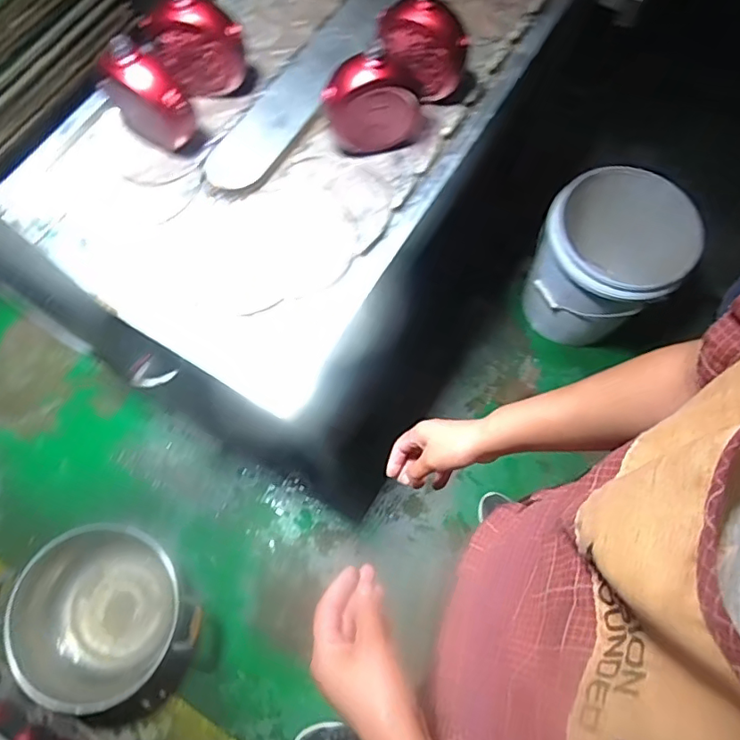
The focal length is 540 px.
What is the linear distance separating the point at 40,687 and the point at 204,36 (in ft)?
3.734

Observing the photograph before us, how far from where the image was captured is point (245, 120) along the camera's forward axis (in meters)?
0.830

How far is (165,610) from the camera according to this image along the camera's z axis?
1180 mm

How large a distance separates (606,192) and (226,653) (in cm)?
131.8

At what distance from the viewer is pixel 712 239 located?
58.56 inches

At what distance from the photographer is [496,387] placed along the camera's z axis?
4.601 feet

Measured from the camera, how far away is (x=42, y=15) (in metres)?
1.479

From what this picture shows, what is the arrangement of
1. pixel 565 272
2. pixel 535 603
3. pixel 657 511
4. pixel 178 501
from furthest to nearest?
pixel 178 501
pixel 565 272
pixel 535 603
pixel 657 511

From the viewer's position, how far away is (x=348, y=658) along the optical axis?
1.326ft

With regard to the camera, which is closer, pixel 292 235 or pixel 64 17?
pixel 292 235

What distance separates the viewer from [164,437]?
53.24 inches

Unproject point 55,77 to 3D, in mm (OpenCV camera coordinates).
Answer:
(-894, -833, 1548)

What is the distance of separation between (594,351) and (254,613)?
106.9cm

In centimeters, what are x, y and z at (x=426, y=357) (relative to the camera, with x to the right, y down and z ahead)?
(14.6, -3.3, 140.2)

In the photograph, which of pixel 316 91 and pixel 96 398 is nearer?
pixel 316 91

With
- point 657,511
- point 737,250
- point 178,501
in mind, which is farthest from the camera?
point 737,250

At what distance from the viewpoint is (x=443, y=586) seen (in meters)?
1.258

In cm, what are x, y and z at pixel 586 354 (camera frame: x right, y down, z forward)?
(57.5, -4.1, 144.7)

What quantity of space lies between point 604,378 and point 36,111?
1.730 metres

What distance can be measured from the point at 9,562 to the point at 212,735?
0.637 metres

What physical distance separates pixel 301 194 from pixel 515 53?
0.429 metres

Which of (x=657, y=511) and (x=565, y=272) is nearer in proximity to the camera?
(x=657, y=511)

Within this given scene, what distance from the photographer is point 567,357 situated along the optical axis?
4.757ft
